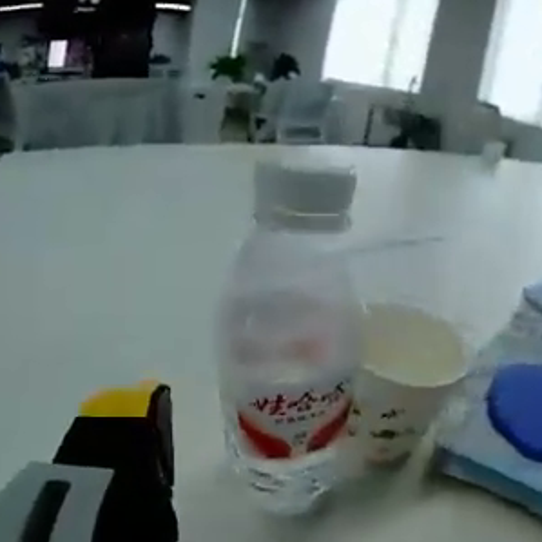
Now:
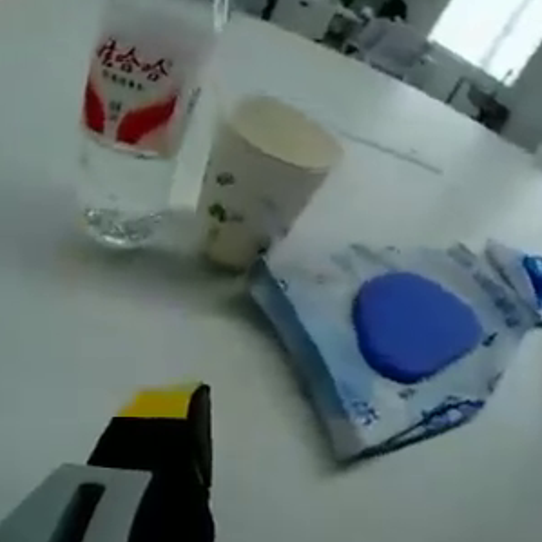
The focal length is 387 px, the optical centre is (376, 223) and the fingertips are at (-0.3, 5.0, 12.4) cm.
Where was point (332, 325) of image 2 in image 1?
[497, 451]
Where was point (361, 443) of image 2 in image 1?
out of view
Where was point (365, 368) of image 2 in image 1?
[536, 465]
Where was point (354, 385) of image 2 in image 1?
out of view
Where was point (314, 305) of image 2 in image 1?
[478, 446]
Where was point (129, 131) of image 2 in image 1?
[317, 442]
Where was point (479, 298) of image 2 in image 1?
out of view
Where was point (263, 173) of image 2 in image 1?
[428, 399]
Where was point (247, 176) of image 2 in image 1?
[409, 404]
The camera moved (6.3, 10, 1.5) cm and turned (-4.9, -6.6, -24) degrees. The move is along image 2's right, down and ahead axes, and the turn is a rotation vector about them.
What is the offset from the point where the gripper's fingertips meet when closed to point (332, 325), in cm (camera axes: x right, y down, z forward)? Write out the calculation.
Match in image 1: (497, 451)
Lens distortion: too large to triangulate
Depth ~ 20.3 cm
Right of the camera ~ -2.4 cm
Down from the camera ~ 5.5 cm
Offset = (right, down, depth) - fingertips = (-2.4, 5.5, 20.3) - (-0.3, 5.0, 12.4) = (-2.1, 0.5, 7.9) cm
Is that point where the fingertips would close? no
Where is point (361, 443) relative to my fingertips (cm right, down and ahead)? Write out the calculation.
Match in image 1: out of view, so can't triangulate
Depth ~ 14.3 cm
Right of the camera ~ -0.6 cm
Down from the camera ~ 9.2 cm
Offset = (right, down, depth) - fingertips = (-0.6, 9.2, 14.3) - (-0.3, 5.0, 12.4) = (-0.3, 4.2, 1.9) cm
Is that point where the fingertips would close? no
